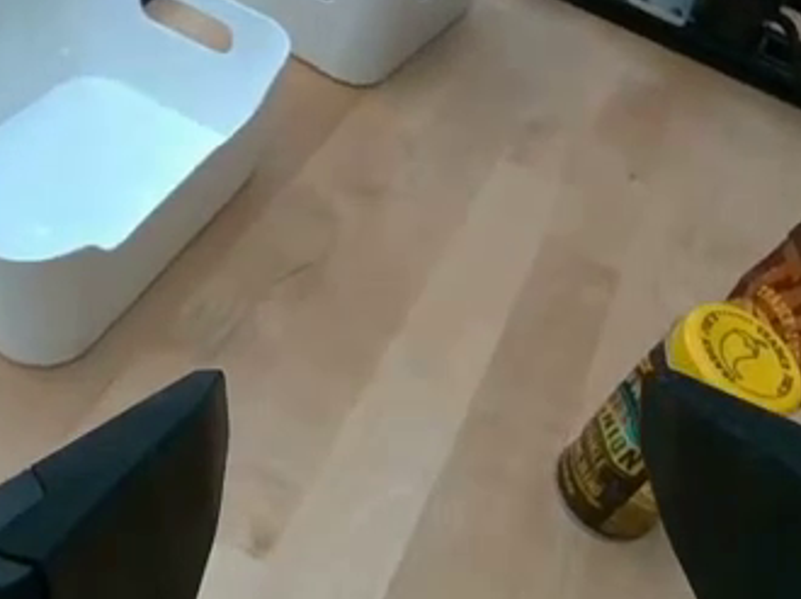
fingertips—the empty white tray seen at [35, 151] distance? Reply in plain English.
The separation between the fingertips and the empty white tray seen at [35, 151] measures 357 millimeters.
